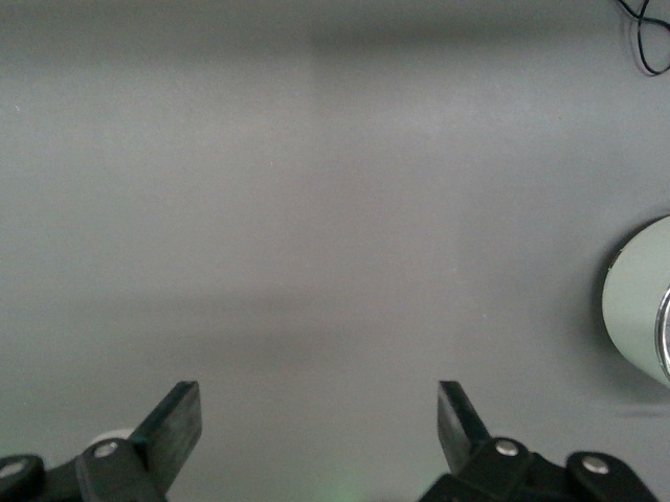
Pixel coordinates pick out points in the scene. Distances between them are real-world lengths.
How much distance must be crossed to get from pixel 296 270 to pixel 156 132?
0.949 ft

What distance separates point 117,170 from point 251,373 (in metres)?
0.375

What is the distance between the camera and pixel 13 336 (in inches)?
26.27

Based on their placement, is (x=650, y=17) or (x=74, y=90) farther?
(x=74, y=90)

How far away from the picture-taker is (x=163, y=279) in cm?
63.1

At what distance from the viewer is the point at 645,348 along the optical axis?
1.612 ft

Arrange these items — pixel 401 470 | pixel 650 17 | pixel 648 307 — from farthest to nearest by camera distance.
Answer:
pixel 401 470, pixel 650 17, pixel 648 307

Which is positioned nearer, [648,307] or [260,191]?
[648,307]

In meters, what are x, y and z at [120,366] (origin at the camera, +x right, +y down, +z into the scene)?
(-0.358, 0.188, 0.663)

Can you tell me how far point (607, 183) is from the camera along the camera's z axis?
0.559 meters

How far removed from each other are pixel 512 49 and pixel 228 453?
0.754 m

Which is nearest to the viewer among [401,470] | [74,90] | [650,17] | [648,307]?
[648,307]

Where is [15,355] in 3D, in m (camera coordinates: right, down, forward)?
(-0.541, 0.172, 0.673)

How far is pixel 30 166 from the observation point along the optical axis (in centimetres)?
61.4

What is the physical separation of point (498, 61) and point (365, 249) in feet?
1.030

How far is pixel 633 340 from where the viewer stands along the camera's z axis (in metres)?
0.510

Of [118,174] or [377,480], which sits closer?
[118,174]

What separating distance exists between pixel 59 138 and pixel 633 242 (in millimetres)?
838

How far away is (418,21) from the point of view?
540mm

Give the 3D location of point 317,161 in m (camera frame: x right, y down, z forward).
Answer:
(-0.029, -0.131, 0.582)

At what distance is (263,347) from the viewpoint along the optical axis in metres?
0.639

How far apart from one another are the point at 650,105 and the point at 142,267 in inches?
30.00

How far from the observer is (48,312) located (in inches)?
25.79
